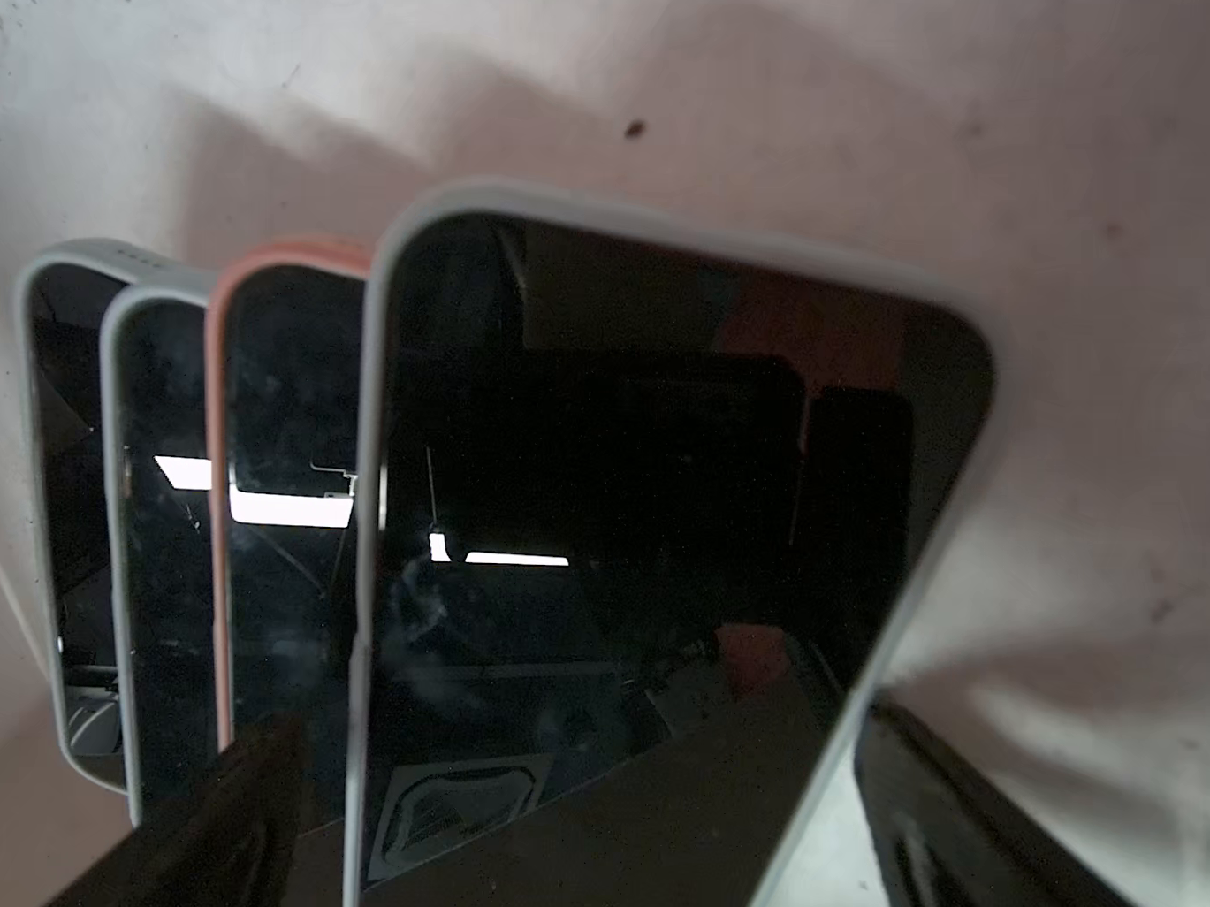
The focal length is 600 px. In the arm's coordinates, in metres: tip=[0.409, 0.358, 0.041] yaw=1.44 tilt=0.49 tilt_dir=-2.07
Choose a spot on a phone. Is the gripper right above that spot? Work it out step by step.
Phone: at (634, 514)
Where the gripper would land: (576, 755)
Error right in the picture: about 0.007 m
Error up in the picture: about 0.039 m
Picture right, in the arm's axes = (cos(yaw), sin(yaw)) = (cos(1.44), sin(1.44)) = (0.130, 0.991)
Picture up, in the arm's axes = (-sin(yaw), cos(yaw)) = (-0.991, 0.130)
Move = error right * picture right + error up * picture up = 0.007 * (0.130, 0.991) + 0.039 * (-0.991, 0.130) = (-0.038, 0.012) m
Target = tip + move = (0.409, 0.358) + (-0.038, 0.012) = (0.371, 0.370) m
Length of the move = sqrt((-0.038)^2 + 0.012^2) = 0.040 m
Lined up (within 0.02 m)? 0.040 >= 0.02, so no
